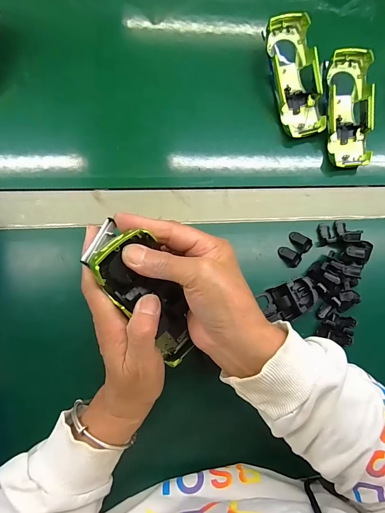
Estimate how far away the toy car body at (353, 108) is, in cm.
38.9
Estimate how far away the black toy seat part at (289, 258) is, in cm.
36.5
